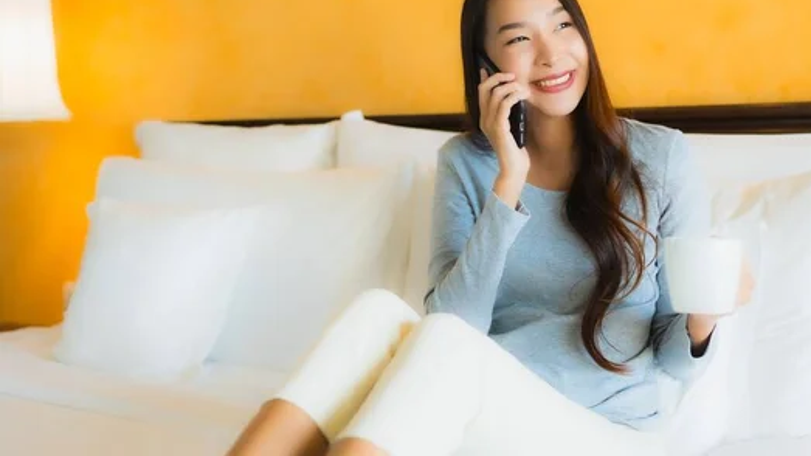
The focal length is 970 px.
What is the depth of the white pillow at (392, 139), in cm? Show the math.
Opposite edges: (336, 136), (454, 134)
Actual span ≈ 26.2 cm
Apparent span = √((454 - 336)² + (136 - 134)²) = 118 px
Distance = focal length × actual span / apparent span = 970 × 26.2 / 118 = 215.4 cm
